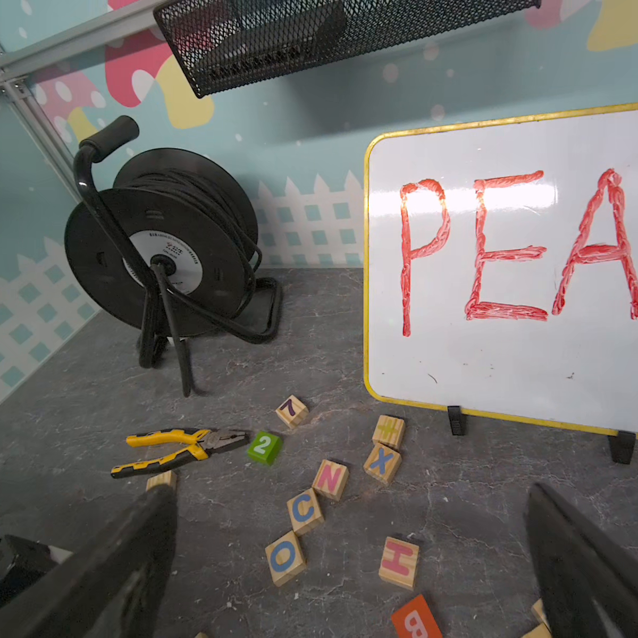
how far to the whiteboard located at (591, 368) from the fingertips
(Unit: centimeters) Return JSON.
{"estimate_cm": 34.3}
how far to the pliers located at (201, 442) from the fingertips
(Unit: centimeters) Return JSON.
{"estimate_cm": 41.9}
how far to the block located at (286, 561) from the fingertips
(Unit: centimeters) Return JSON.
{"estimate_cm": 30.2}
